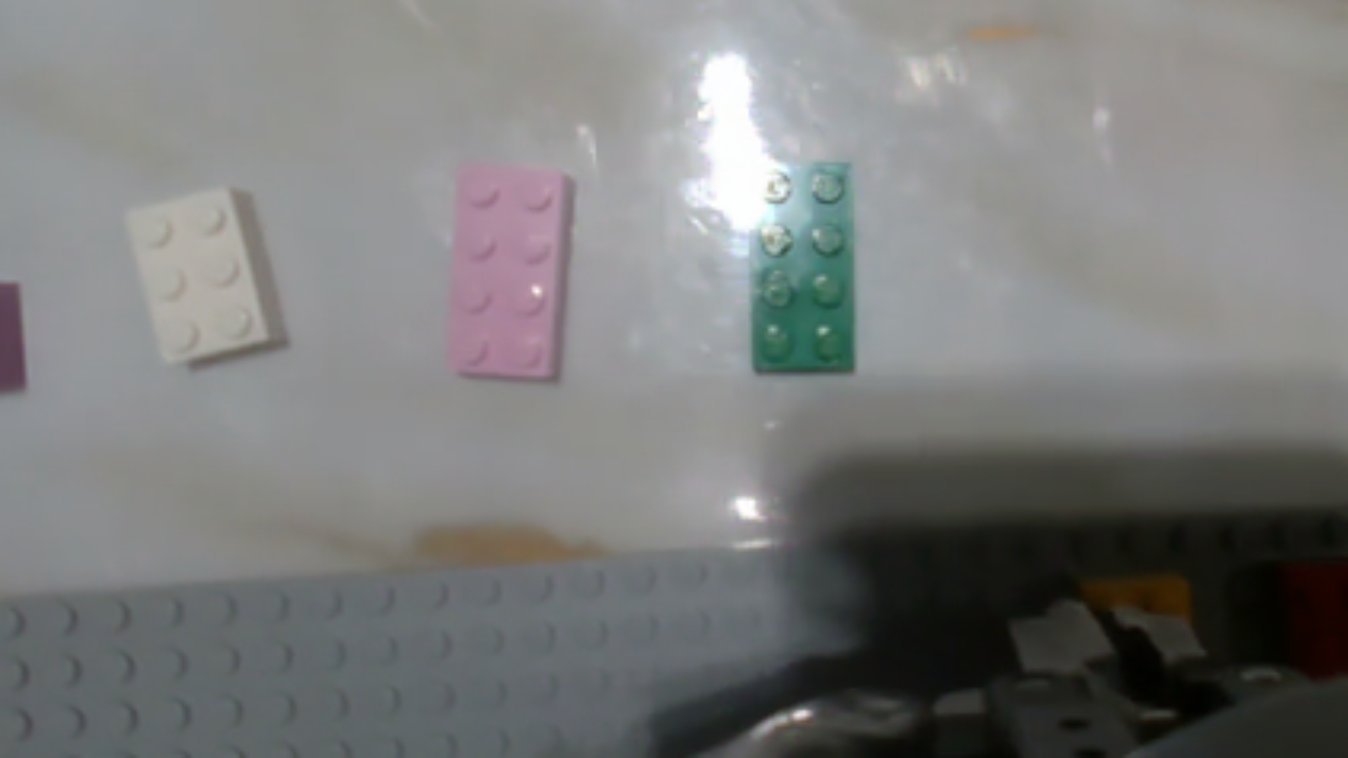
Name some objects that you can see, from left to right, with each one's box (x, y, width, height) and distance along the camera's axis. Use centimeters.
- white lego brick: [127, 188, 153, 175]; 21.7 cm
- pink lego brick: [446, 166, 124, 213]; 21.9 cm
- green lego brick: [752, 162, 105, 211]; 22.4 cm
- orange lego brick: [1080, 573, 112, 48]; 22.4 cm

